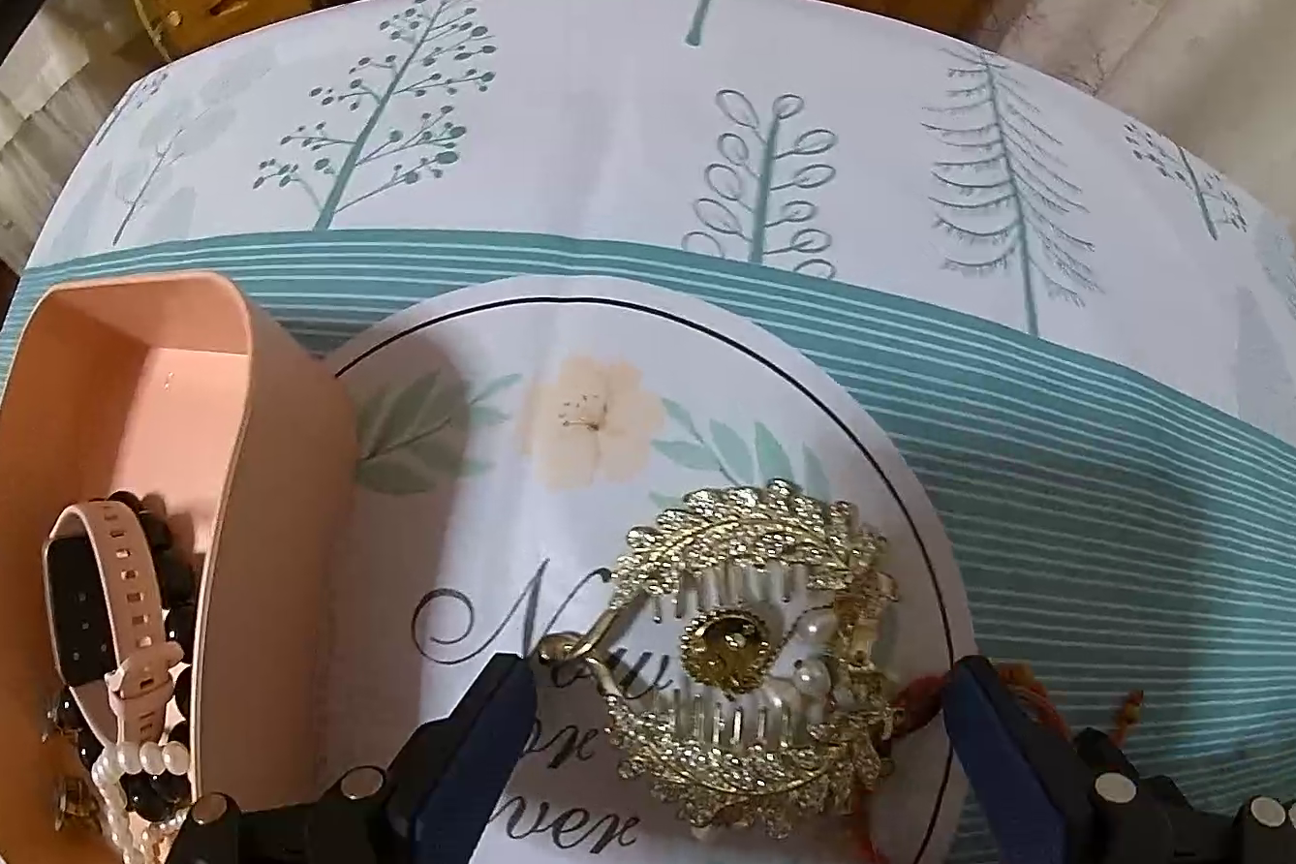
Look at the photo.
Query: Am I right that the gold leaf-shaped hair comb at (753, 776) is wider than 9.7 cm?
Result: no
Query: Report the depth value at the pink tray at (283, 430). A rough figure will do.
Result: about 9 cm
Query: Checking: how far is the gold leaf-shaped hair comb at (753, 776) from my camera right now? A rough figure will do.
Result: about 11 cm
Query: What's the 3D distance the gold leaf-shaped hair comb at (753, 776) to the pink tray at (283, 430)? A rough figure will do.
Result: about 11 cm
